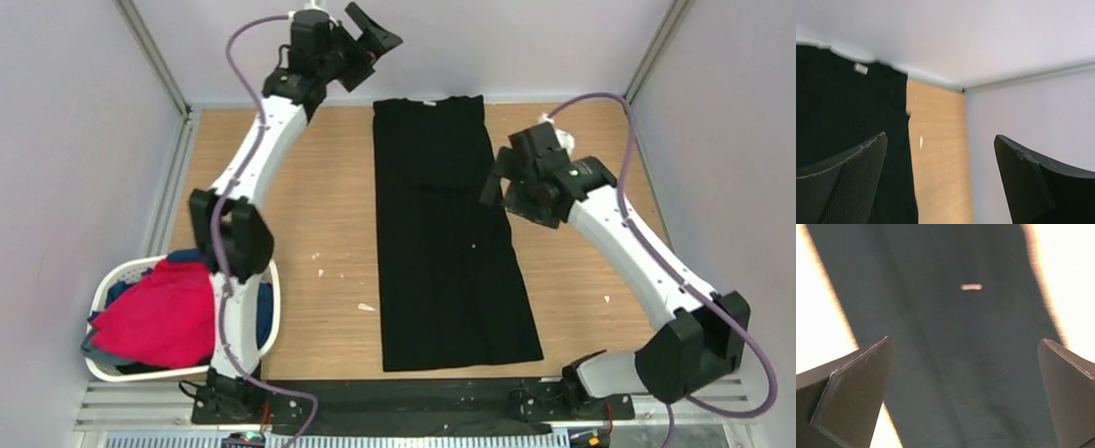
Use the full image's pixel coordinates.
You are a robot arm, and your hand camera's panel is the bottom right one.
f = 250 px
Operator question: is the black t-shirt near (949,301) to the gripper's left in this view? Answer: yes
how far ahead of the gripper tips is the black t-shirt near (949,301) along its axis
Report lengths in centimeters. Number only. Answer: 14.0
